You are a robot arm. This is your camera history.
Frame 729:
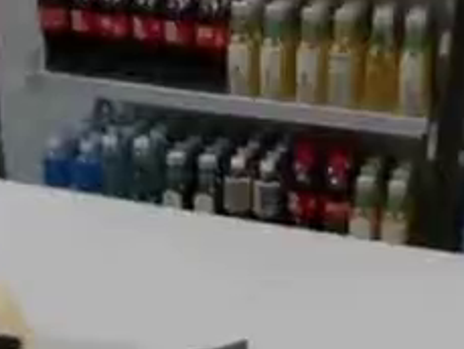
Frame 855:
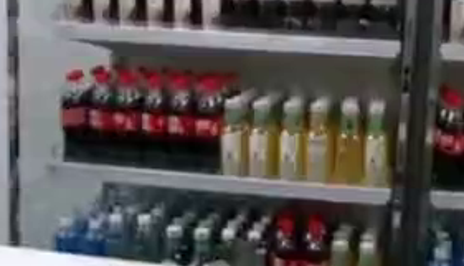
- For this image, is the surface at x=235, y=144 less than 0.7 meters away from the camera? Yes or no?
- No
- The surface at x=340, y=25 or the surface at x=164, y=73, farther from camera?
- The surface at x=164, y=73
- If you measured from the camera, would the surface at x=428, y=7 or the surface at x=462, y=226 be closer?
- The surface at x=428, y=7
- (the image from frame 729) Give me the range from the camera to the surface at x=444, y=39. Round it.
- 1.19 meters
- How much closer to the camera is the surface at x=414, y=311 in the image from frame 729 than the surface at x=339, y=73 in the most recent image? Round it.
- 1.10 meters
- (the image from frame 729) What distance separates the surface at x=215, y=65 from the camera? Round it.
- 1.50 meters
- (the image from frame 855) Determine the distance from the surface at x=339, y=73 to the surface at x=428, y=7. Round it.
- 0.51 meters
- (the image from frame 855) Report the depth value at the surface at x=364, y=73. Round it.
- 1.61 meters
